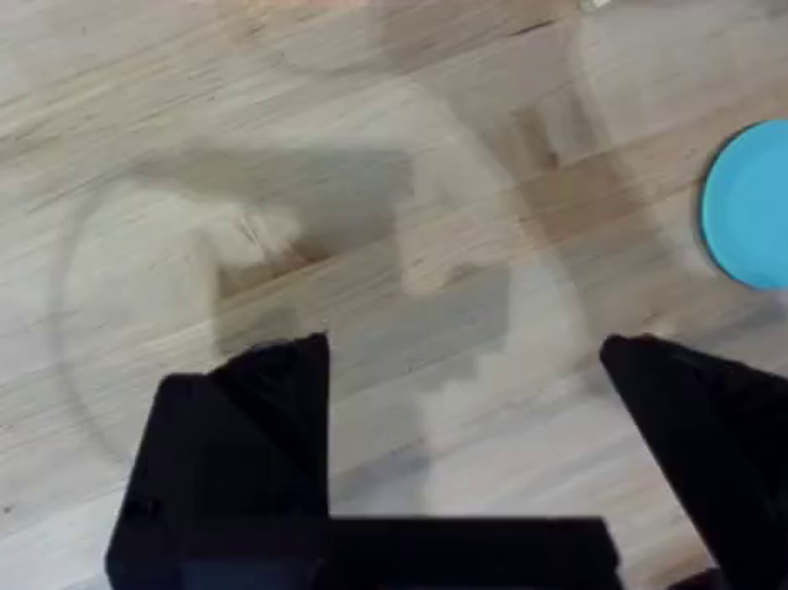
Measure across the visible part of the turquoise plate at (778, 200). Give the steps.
Physical size: about 11.4 cm
Opposite edges: (779, 120), (779, 288)
Size in the image = 288 - 120 = 168 px
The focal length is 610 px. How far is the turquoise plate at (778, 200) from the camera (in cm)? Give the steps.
Distance = focal length * physical size / size in the image = 610 * 11.4 / 168 = 41.4 cm
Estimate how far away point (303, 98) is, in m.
0.377
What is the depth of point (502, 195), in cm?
39.7
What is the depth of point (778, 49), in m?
0.407
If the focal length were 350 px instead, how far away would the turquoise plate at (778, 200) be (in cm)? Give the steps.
Distance = focal length * physical size / size in the image = 350 * 11.4 / 168 = 23.8 cm
